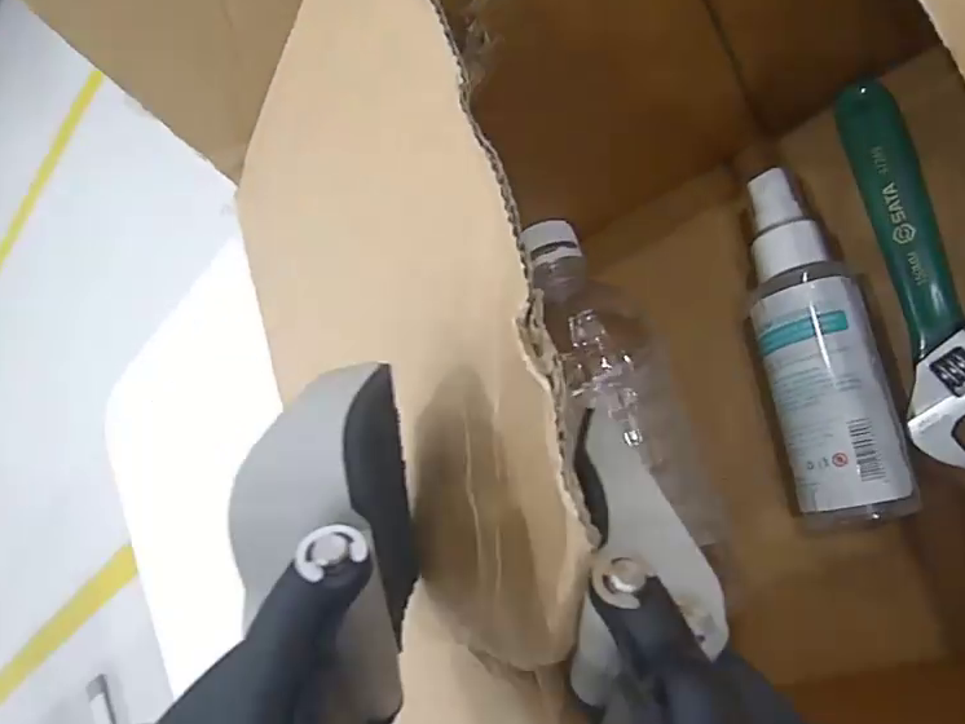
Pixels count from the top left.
**Question:** Along whichever side is longest, how long is the spray bottle located at (822,374)? (in metres) Leave out the unit.
**Answer:** 0.139

**Question:** I'd like the distance from the camera to the spray bottle located at (822,374). (in metres) Leave out the unit.
**Answer:** 0.219

**Question:** How far is the spray bottle located at (822,374) from the green-handled wrench located at (917,268)? (in metres) Leave out the unit.
**Answer:** 0.053

**Question:** what is distance of the green-handled wrench located at (917,268) to the camera
(in metres) Leave out the unit.
**Answer:** 0.218

